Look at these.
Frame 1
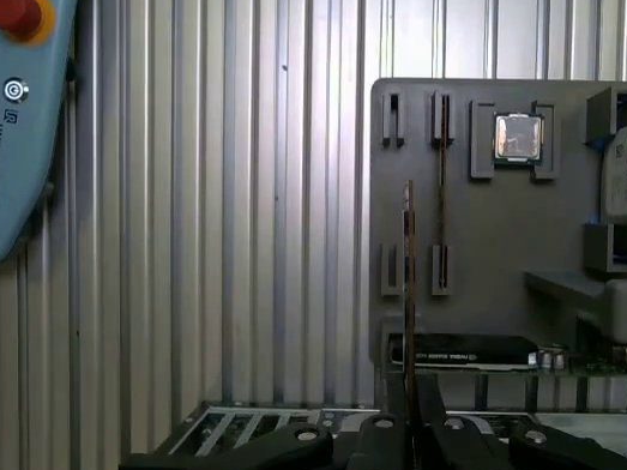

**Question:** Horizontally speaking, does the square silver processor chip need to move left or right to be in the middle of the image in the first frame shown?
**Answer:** Left

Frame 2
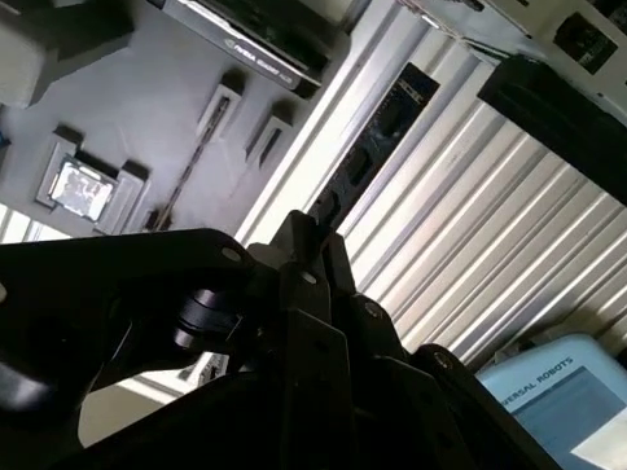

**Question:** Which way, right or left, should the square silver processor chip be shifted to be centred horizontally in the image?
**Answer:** Right

